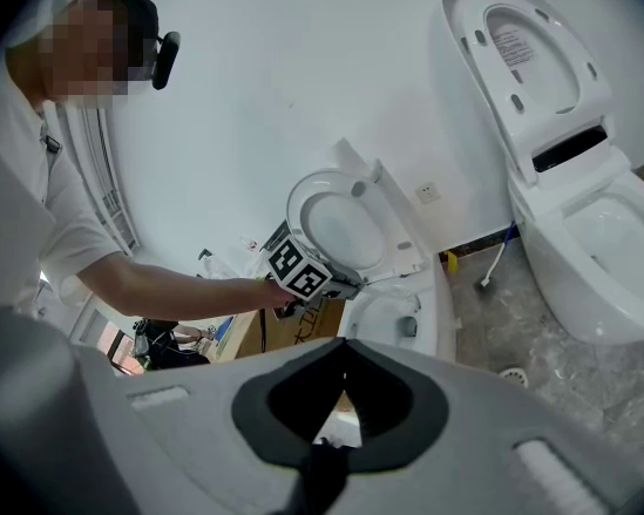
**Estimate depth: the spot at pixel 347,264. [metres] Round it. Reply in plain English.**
Along the camera's viewing axis, the spot at pixel 347,264 is 0.62 metres out.

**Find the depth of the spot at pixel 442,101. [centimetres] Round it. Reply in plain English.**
The depth of the spot at pixel 442,101 is 37 centimetres.

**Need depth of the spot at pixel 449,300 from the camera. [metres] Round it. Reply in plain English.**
The camera sees the spot at pixel 449,300 at a depth of 0.62 metres.

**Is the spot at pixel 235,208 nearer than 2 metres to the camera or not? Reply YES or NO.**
YES

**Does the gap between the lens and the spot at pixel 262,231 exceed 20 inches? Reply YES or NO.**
YES

